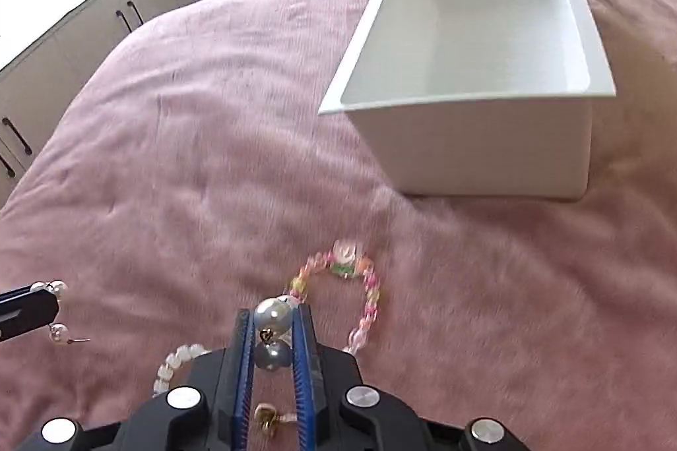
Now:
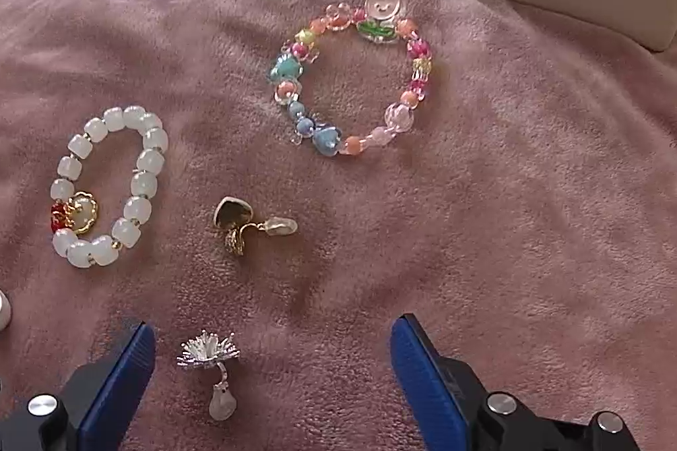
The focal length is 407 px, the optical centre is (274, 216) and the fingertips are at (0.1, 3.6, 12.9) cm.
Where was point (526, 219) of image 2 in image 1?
[439, 394]
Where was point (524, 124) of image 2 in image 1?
[444, 323]
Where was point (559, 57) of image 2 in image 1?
[482, 247]
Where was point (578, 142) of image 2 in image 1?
[488, 322]
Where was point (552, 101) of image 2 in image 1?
[469, 296]
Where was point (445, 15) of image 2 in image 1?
[394, 236]
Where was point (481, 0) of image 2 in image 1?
[423, 210]
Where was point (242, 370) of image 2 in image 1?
out of view
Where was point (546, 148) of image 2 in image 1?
[460, 336]
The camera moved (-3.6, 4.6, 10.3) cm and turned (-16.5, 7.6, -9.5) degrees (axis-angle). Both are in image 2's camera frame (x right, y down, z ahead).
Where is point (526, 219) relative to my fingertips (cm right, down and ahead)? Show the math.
Same point in image 1: (439, 394)
Lens distortion: significant, but it mostly cancels in the depth
With the camera's turn undone = (439, 394) rotated by (16.5, -7.6, 9.5) degrees = (350, 280)
Disparity in x = 350 - 526 = -176 px
Pixels from centre = 350 - 274 = 76 px
Depth = (focal length * move right - pixels from centre * move ahead) / disparity = (407 * (-3.6) - 76 * 10.3) / (-176) = (-1465.2 - 782.8) / (-176) = -2248 / (-176) = 12.8 cm
Right of the camera: about 9.2 cm
Down from the camera: about 0.1 cm
Offset = (right, down, depth) - fingertips = (9.2, 0.1, 12.8) - (0.1, 3.6, 12.9) = (9.1, -3.5, -0.1) cm
Between the fingers? no
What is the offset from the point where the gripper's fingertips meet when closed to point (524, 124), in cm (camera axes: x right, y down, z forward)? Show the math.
Same point in image 1: (444, 323)
Lens distortion: too large to triangulate
Depth: about 13.7 cm
Right of the camera: about 10.0 cm
Down from the camera: about -3.6 cm
Offset = (right, down, depth) - fingertips = (10.0, -3.6, 13.7) - (0.1, 3.6, 12.9) = (9.9, -7.2, 0.8) cm
Between the fingers? no
